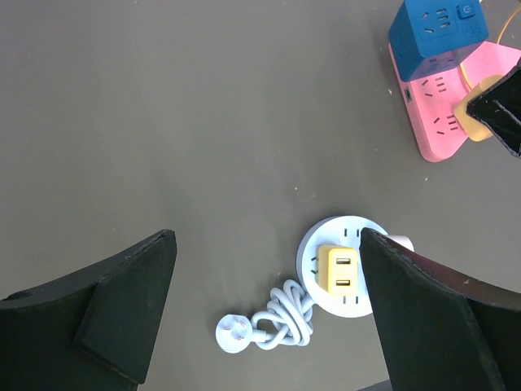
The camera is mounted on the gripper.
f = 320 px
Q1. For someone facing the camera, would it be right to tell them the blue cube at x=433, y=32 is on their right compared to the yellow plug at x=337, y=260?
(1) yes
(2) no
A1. (2)

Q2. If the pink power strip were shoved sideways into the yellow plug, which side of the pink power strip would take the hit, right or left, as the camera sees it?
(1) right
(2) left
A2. (2)

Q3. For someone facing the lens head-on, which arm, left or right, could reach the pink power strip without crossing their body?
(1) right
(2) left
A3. (2)

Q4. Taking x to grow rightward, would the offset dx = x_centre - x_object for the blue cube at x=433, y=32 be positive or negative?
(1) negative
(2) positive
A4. (1)

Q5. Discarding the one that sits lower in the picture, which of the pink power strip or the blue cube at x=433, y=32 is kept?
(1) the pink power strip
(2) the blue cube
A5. (2)

